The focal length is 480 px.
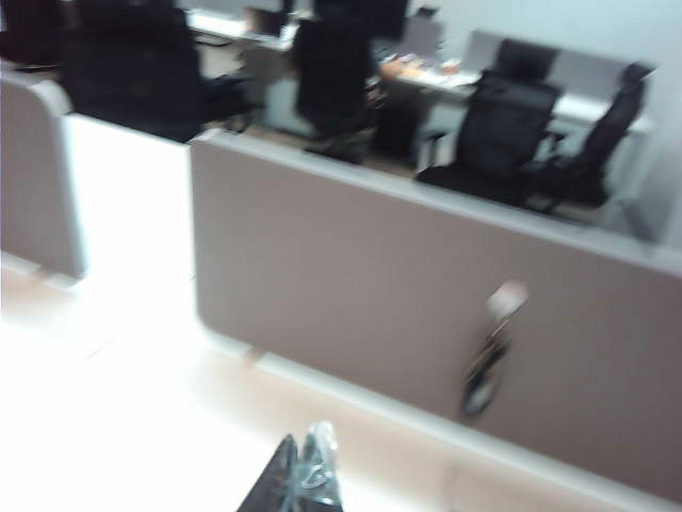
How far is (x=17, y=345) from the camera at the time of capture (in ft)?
2.27

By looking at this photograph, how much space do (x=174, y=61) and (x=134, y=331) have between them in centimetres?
115.7

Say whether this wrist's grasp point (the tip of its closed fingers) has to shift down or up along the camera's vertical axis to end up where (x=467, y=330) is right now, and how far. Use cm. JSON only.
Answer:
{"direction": "down", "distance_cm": 5.3}

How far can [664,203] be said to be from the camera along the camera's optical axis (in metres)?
3.17

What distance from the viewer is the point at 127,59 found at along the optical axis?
1592 mm

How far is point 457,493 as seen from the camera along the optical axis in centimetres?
59.7

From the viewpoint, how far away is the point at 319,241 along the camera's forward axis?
0.59 m

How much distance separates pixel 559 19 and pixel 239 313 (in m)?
3.54

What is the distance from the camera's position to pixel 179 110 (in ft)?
5.47

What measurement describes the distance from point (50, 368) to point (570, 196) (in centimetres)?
288.0

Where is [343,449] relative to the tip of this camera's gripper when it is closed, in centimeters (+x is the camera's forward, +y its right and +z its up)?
(53.2, 0.4, -21.4)

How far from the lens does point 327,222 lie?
1.870 ft

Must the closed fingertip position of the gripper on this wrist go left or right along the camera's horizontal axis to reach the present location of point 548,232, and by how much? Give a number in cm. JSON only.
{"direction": "right", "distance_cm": 21.3}

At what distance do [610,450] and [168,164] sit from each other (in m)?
1.20

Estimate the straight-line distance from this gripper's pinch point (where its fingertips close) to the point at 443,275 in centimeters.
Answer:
47.3

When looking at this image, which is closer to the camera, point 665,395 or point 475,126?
point 665,395

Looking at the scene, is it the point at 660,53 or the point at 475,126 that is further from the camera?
the point at 660,53

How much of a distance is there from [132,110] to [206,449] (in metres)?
1.42

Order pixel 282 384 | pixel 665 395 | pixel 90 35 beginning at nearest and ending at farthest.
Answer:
pixel 665 395
pixel 282 384
pixel 90 35

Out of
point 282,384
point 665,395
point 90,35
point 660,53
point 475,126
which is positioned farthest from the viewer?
point 660,53

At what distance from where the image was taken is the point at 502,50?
2.50 meters

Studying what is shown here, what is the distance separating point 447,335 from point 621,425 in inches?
8.70

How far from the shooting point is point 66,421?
0.60 metres

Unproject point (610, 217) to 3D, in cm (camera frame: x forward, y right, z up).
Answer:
(345.7, 186.5, 26.5)

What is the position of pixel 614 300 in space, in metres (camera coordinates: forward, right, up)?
(0.497, 0.273, -0.047)

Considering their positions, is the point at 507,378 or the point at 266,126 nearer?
the point at 507,378

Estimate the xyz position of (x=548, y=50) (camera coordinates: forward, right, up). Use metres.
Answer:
(2.359, 0.974, 0.986)
